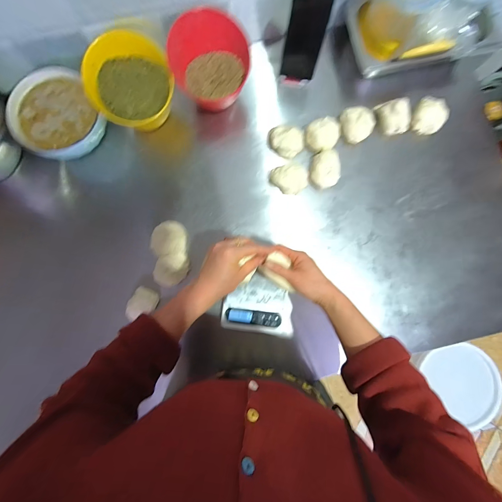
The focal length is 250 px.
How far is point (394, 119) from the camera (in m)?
0.55
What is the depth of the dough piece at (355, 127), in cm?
57.7
